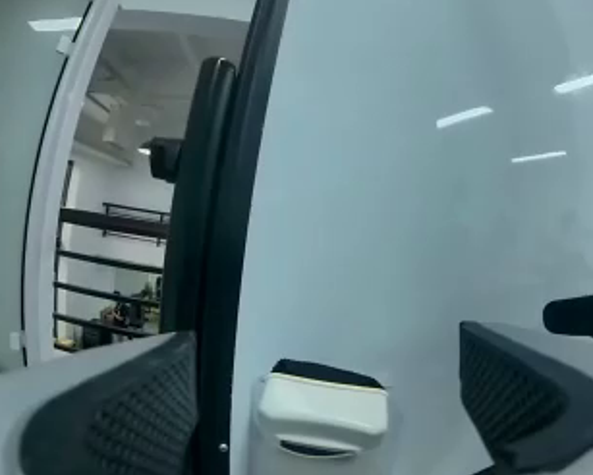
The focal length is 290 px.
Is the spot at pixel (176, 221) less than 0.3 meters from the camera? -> yes
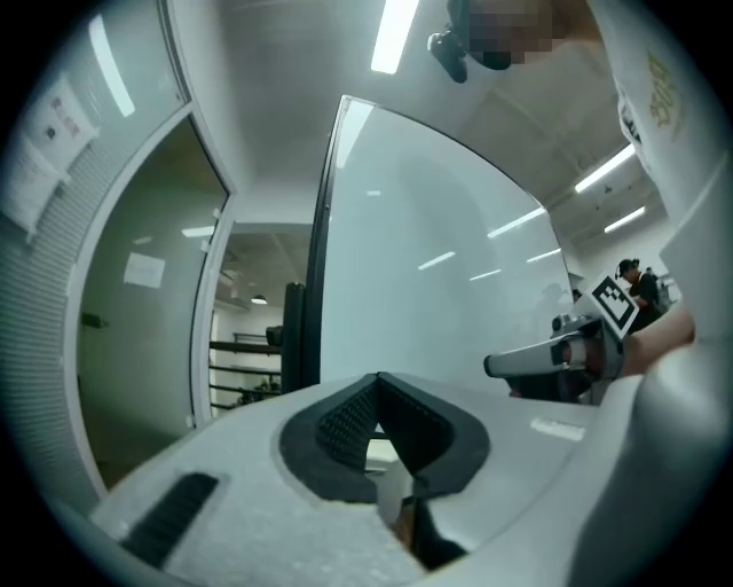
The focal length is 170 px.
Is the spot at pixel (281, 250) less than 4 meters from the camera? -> yes
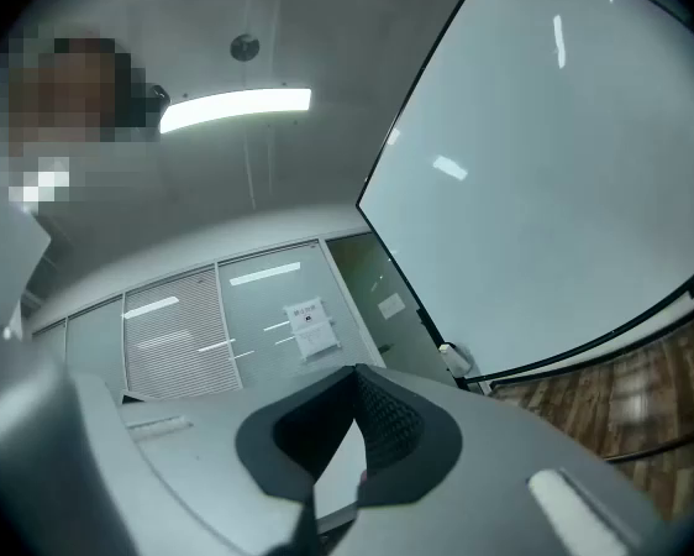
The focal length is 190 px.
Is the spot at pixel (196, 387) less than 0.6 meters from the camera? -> no
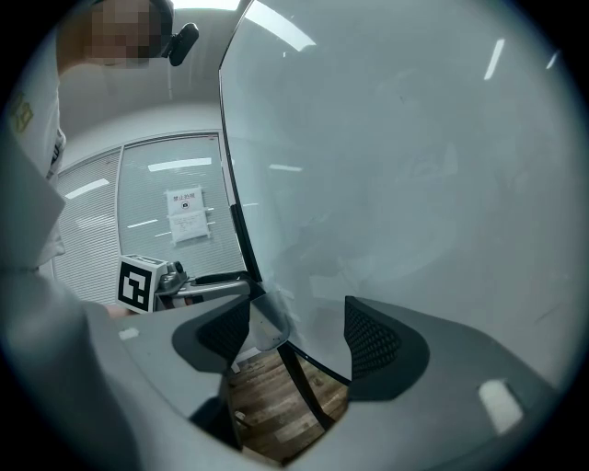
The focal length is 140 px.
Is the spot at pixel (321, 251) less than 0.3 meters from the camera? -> yes
